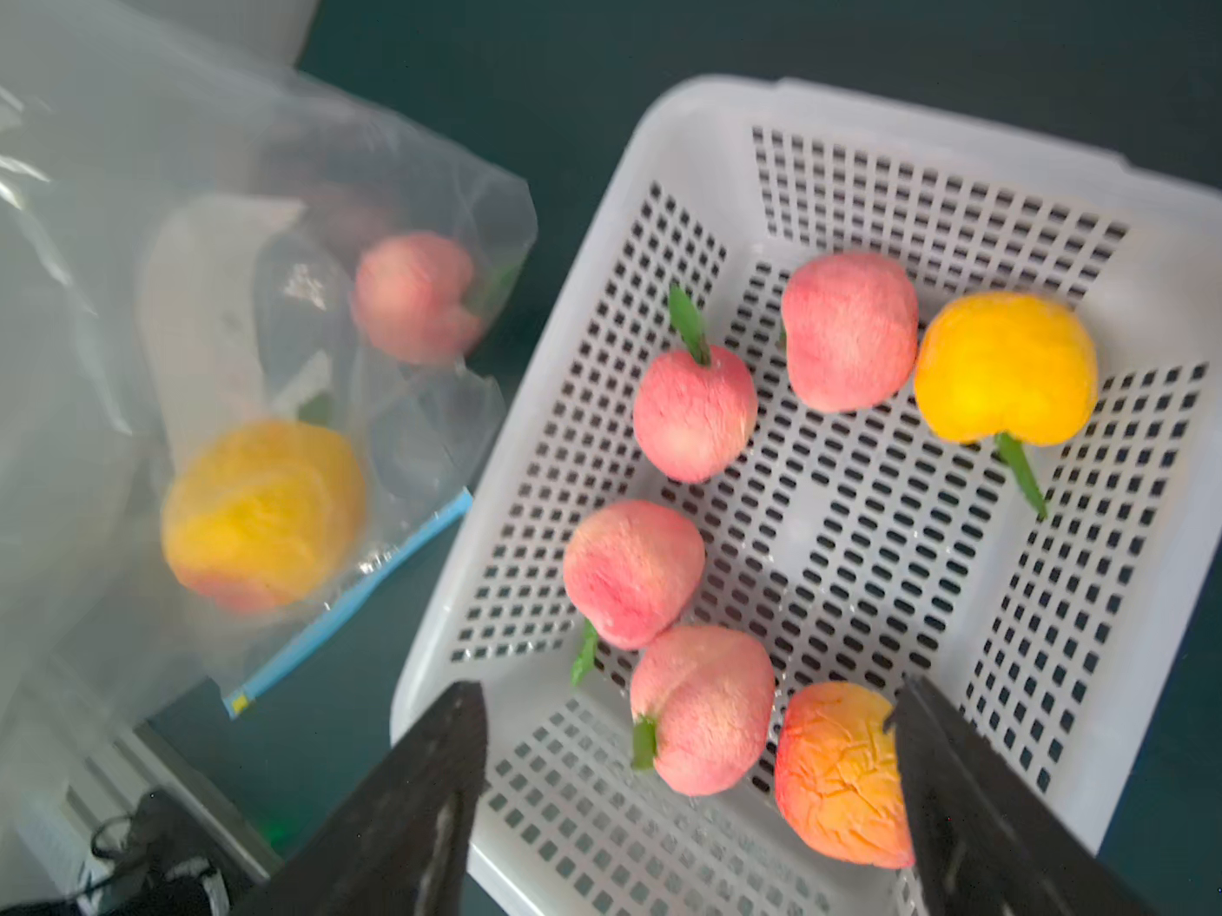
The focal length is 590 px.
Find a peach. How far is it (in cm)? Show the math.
Location: (703, 682)
Opposite edges: (631, 711), (770, 711)
Size in pixels = 770 - 631 = 139 px
True size ≈ 6.6 cm
Depth = focal length * true size / size in pixels = 590 * 6.6 / 139 = 28.0 cm
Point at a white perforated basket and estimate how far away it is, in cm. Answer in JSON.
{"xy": [888, 566], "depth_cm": 31.2}
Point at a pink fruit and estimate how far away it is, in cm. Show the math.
Location: (848, 302)
Opposite edges: (786, 339), (918, 323)
Size in pixels = sqrt((918 - 786)^2 + (339 - 323)^2) = 133 px
True size ≈ 6.1 cm
Depth = focal length * true size / size in pixels = 590 * 6.1 / 133 = 27.1 cm
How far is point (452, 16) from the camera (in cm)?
51.7
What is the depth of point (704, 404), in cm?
29.0
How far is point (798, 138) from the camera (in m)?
0.273
